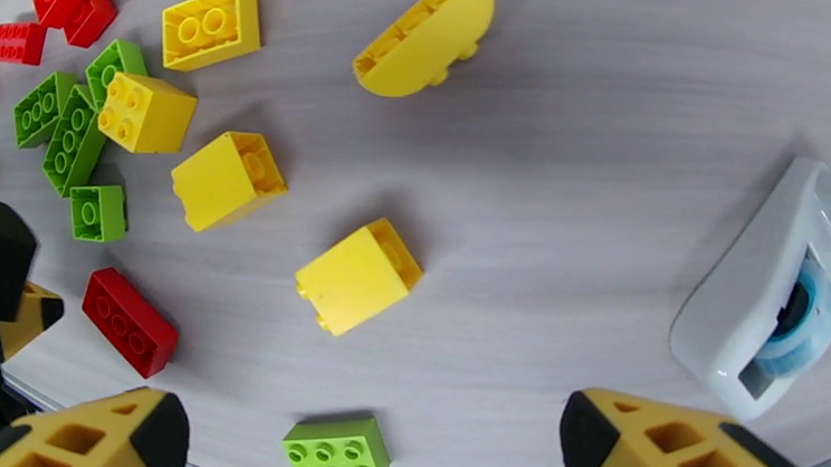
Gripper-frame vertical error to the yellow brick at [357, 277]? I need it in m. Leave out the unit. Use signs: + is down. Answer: 0.03
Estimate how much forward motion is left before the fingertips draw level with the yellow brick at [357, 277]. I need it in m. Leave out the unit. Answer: 0.09
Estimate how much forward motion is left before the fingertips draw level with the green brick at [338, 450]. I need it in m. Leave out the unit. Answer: 0.07
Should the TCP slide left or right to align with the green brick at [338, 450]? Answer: left
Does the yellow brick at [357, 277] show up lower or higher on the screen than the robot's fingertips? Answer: higher
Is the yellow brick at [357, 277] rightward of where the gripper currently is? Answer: no
